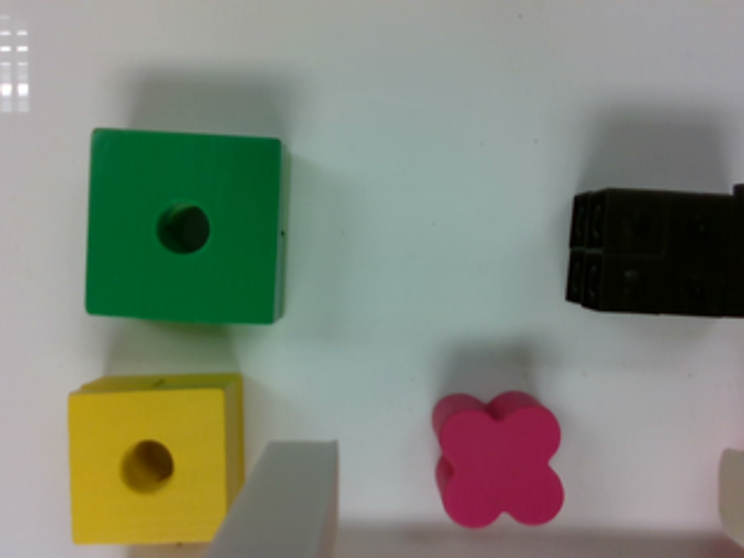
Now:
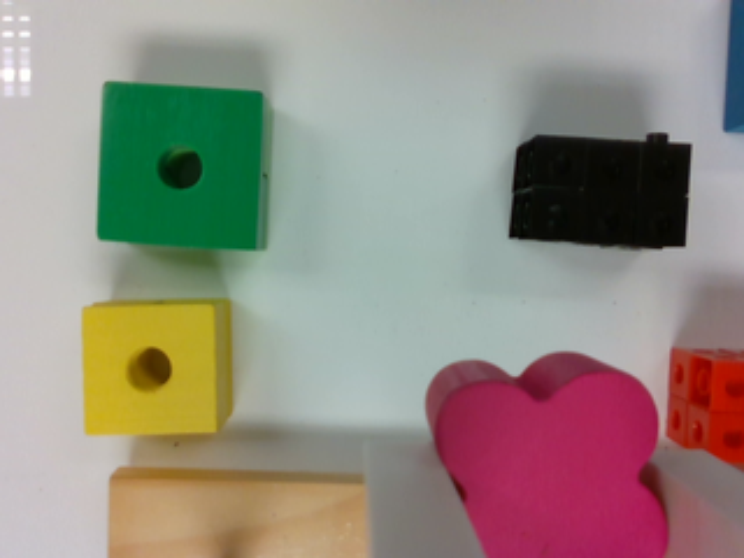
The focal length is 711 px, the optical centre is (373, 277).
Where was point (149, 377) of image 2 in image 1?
[149, 471]
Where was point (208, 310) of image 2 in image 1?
[216, 395]
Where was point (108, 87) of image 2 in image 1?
[97, 135]
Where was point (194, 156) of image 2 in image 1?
[199, 214]
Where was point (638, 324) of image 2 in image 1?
[717, 400]
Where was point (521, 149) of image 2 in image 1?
[584, 200]
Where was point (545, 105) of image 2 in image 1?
[607, 147]
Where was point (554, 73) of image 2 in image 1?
[617, 110]
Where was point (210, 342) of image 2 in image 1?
[219, 434]
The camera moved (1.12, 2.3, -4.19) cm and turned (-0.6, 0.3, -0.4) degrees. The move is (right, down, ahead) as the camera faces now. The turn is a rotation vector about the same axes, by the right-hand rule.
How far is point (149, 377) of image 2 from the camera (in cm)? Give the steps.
Same point in image 1: (149, 471)
Lens distortion: small
Corrected for the turn = (149, 471) rotated by (0.6, -0.3, 0.4) degrees = (144, 462)
Shift in y = 462 - 377 = 85 px
Pixels from centre = 462 - 277 = 185 px
Depth = (focal length * move down - pixels from centre * move ahead) / shift = (711 * 2.3 - 185 * (-4.19)) / 85 = (1635.3 - (-775.15)) / 85 = 2410.45 / 85 = 28.4 cm
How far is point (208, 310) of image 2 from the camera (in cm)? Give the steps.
Same point in image 1: (216, 395)
Lens distortion: small
Corrected for the turn = (216, 395) rotated by (0.6, -0.3, 0.4) degrees = (212, 386)
Shift in y = 386 - 310 = 76 px
Pixels from centre = 386 - 277 = 109 px
Depth = (focal length * move down - pixels from centre * move ahead) / shift = (711 * 2.3 - 109 * (-4.19)) / 76 = (1635.3 - (-456.71)) / 76 = 2092.01 / 76 = 27.5 cm
